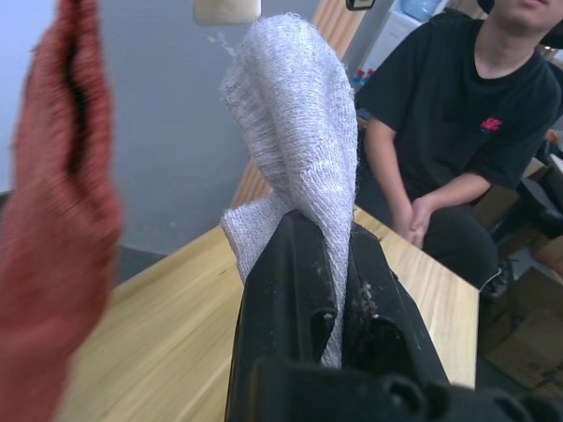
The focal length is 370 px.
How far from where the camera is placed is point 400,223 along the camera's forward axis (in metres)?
0.946

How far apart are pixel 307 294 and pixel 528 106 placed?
1.025m

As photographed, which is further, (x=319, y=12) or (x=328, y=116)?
(x=319, y=12)

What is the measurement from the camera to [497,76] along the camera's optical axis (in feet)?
2.799

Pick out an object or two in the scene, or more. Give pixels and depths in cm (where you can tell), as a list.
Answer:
- grey sock (291, 122): 8.1 cm
- red sock (64, 215)
- seated person (463, 102): 88.3 cm

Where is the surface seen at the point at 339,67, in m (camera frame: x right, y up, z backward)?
(0.015, 0.038, -0.096)

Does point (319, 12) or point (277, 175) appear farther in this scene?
point (319, 12)

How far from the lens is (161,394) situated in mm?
255

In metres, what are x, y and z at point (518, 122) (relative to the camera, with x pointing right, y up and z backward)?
(0.577, 0.216, -0.873)

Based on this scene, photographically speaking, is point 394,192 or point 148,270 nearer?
point 148,270

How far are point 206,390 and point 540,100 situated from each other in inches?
38.34

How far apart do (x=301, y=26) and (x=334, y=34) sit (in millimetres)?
326

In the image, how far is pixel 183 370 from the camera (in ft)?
0.895

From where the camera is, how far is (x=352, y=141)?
3.59 inches

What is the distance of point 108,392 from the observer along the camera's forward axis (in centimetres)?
25.1

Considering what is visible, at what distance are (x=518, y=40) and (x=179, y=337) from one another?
0.925 metres

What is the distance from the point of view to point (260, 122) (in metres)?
0.092

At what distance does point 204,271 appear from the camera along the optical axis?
0.355 meters
